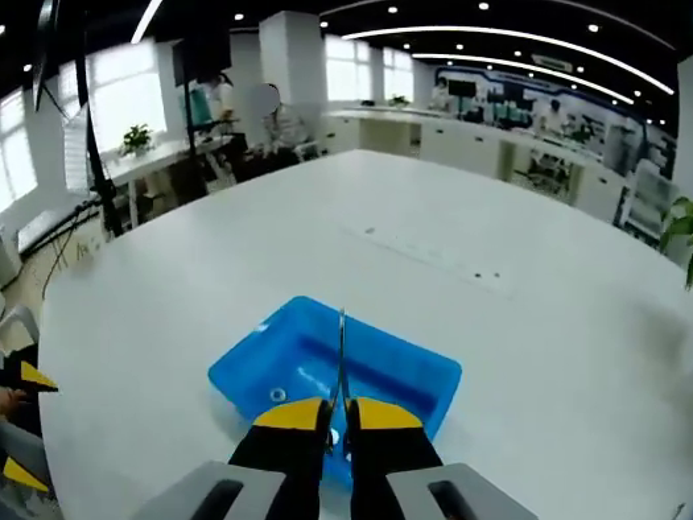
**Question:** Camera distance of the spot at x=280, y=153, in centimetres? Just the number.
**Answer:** 206.5

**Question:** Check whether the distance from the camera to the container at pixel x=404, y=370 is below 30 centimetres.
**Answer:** yes

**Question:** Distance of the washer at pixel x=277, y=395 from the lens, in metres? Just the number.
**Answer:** 0.226

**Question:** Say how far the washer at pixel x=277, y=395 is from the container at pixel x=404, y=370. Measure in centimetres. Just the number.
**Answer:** 11.5

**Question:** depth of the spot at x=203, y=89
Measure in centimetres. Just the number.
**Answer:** 133.0

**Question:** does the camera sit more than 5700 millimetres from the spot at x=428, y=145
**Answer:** no

